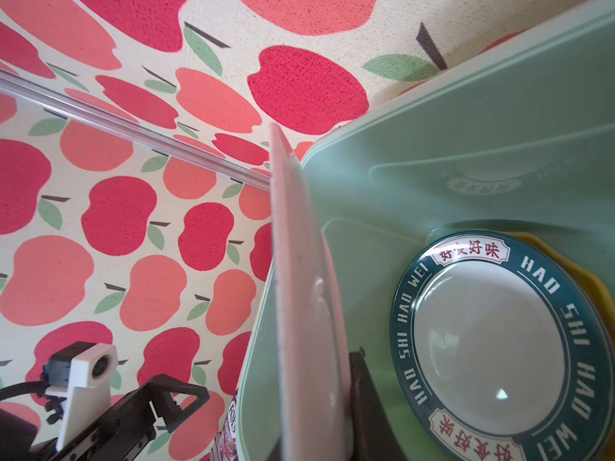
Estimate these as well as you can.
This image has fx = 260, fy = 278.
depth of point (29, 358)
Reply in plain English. The camera's distance to point (29, 358) comes out to 65 centimetres.
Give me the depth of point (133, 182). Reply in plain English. The z-distance from the camera to point (133, 182) is 70 centimetres.
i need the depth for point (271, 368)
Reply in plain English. From the viewpoint of this photo, point (271, 368) is 25 centimetres away.
